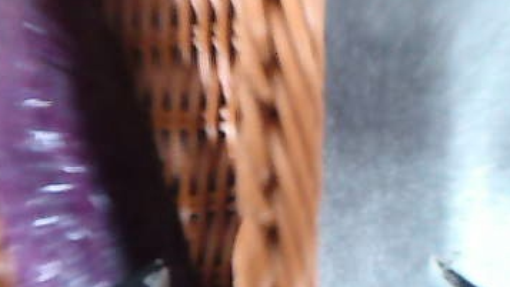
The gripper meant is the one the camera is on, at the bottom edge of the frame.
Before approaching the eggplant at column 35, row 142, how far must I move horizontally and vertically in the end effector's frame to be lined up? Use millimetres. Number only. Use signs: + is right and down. [-60, -23]
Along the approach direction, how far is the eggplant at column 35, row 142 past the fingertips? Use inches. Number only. 0.7
